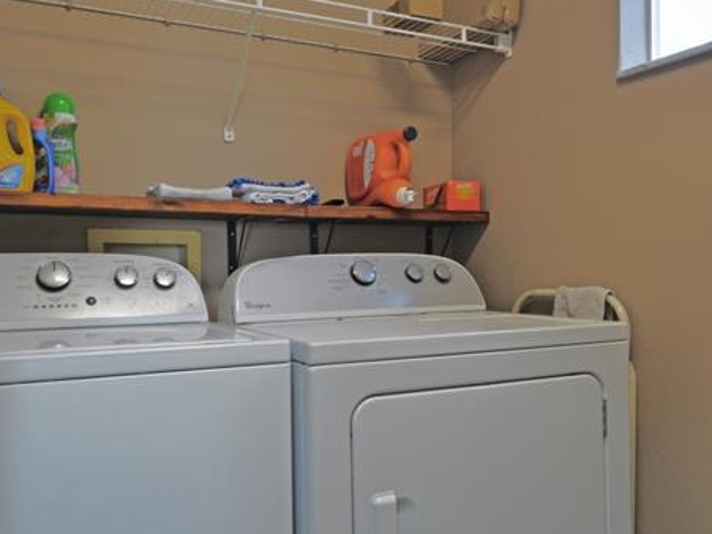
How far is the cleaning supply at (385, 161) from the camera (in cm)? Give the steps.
Endpoints: (392, 129), (392, 208)
Real span ≈ 24.2 cm
Apparent span = 208 - 129 = 79 px
Focal length ≈ 670 px
Depth = focal length · real span / apparent span = 670 · 24.2 / 79 = 205.2 cm
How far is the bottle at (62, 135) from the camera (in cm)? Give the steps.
Endpoints: (55, 91), (72, 192)
Real span ≈ 25.1 cm
Apparent span = √((72 - 55)² + (192 - 91)²) = 102 px
Depth = focal length · real span / apparent span = 670 · 25.1 / 102 = 164.9 cm
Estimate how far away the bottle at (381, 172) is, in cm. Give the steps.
Endpoints: (391, 129), (391, 209)
Real span ≈ 24.3 cm
Apparent span = 209 - 129 = 80 px
Depth = focal length · real span / apparent span = 670 · 24.3 / 80 = 203.5 cm
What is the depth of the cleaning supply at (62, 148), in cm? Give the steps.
Endpoints: (54, 91), (71, 192)
Real span ≈ 24.9 cm
Apparent span = √((71 - 54)² + (192 - 91)²) = 102 px
Depth = focal length · real span / apparent span = 670 · 24.9 / 102 = 163.6 cm
